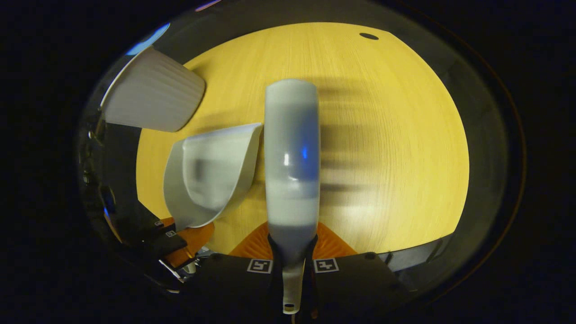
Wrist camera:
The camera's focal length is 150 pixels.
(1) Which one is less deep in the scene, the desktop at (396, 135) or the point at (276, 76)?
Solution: desktop at (396, 135)
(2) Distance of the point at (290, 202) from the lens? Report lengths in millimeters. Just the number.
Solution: 92
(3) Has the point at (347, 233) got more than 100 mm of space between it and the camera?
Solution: Yep
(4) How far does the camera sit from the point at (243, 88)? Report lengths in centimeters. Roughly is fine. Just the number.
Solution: 23
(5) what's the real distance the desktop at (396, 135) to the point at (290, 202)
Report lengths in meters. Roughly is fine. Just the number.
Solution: 0.18
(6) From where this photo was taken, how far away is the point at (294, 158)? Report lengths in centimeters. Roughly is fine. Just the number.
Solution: 9
